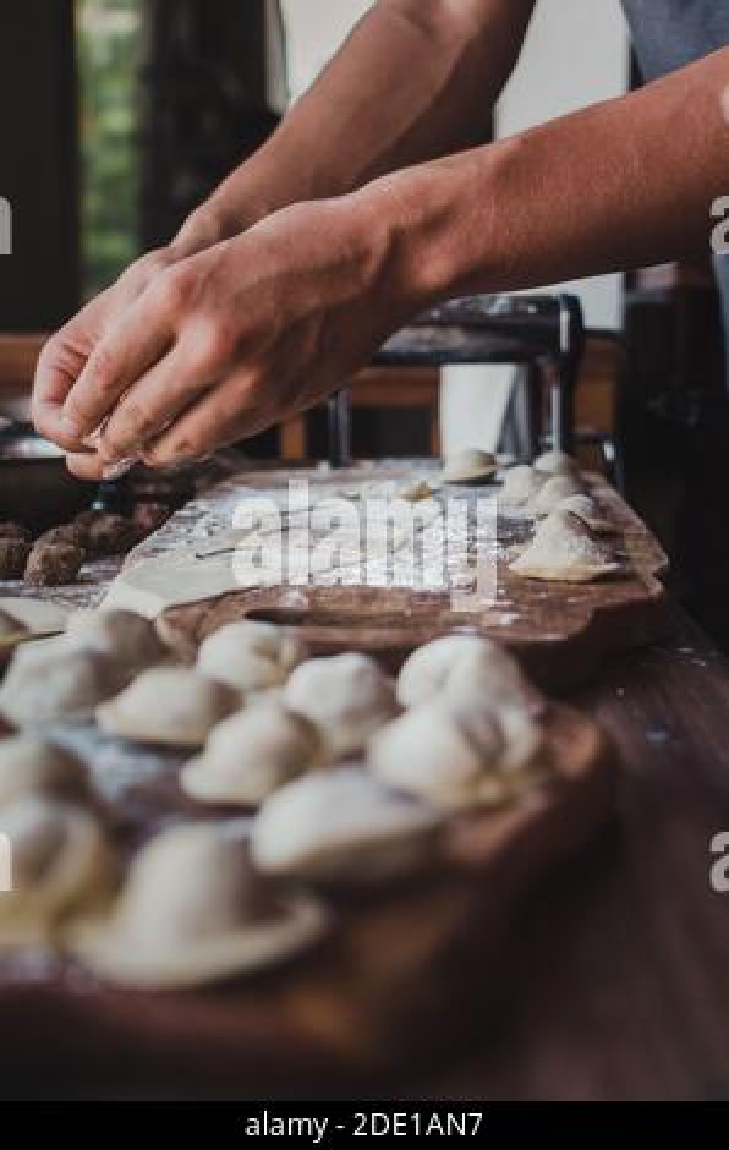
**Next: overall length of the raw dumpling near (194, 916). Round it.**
Approximately 6 centimetres

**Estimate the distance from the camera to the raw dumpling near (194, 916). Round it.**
Approximately 43 centimetres

